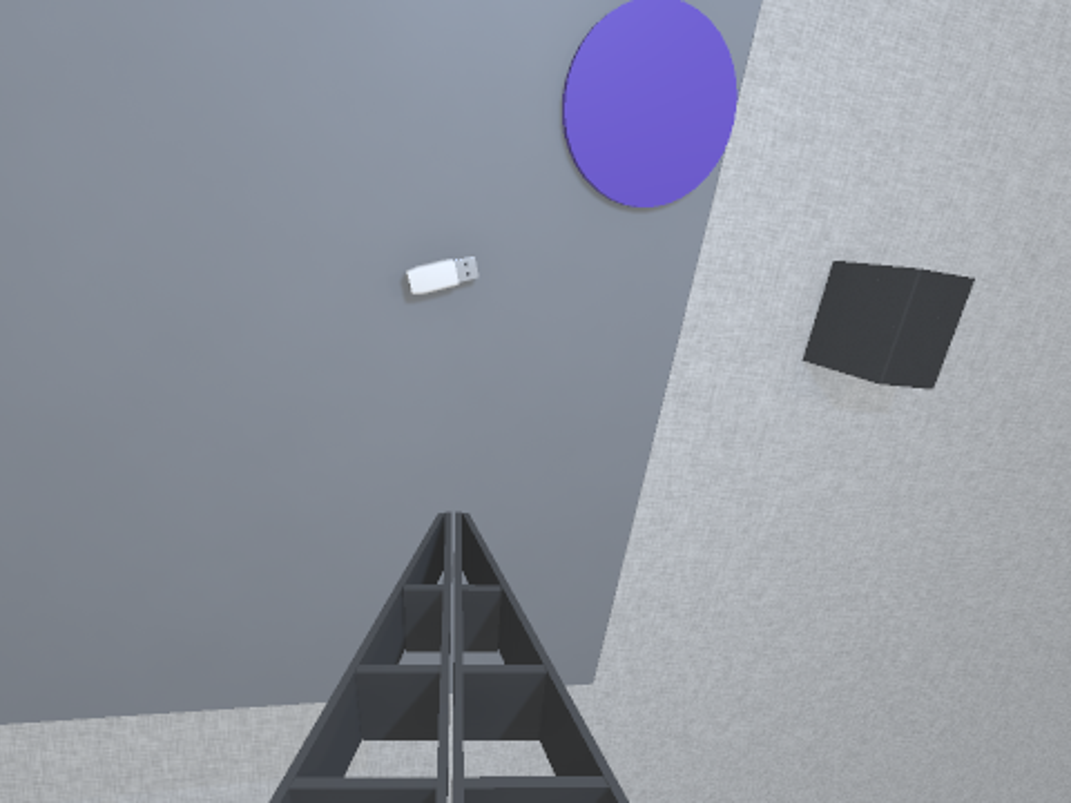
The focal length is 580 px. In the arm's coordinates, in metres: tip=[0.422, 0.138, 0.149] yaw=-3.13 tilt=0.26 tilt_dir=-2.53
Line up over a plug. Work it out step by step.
Plug: pixel (440, 275)
Going straight down, the gripper lands at: (377, 354)
Offset right in the image ≈ 0.034 m
Offset up in the image ≈ 0.044 m
Image right, in the arm's axes = (cos(yaw), sin(yaw)) = (cos(-3.13), sin(-3.13)) = (-1.000, -0.012)
Image up, in the arm's axes = (-sin(yaw), cos(yaw)) = (0.012, -1.000)
Move = offset right × image right + offset up × image up = 0.034 × (-1.000, -0.012) + 0.044 × (0.012, -1.000) = (-0.033, -0.044) m
Target = tip + move = (0.422, 0.138) + (-0.033, -0.044) = (0.389, 0.094) m
Distance to move = √((-0.033)² + (-0.044)²) = 0.055 m
Lined up before the move (within 0.02 m)? 0.055 ≥ 0.02, so no
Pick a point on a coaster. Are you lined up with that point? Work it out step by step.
Coaster: pixel (650, 103)
Going straight down, the gripper lands at: (377, 354)
Offset right in the image ≈ 0.150 m
Offset up in the image ≈ 0.133 m
Image right, in the arm's axes = (cos(yaw), sin(yaw)) = (cos(-3.13), sin(-3.13)) = (-1.000, -0.012)
Image up, in the arm's axes = (-sin(yaw), cos(yaw)) = (0.012, -1.000)
Move = offset right × image right + offset up × image up = 0.150 × (-1.000, -0.012) + 0.133 × (0.012, -1.000) = (-0.148, -0.135) m
Target = tip + move = (0.422, 0.138) + (-0.148, -0.135) = (0.274, 0.003) m
Distance to move = √((-0.148)² + (-0.135)²) = 0.200 m
Lined up (within 0.02 m)? 0.200 ≥ 0.02, so no
